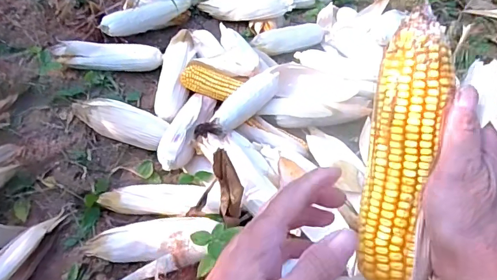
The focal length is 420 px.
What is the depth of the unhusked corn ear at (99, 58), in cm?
93.0
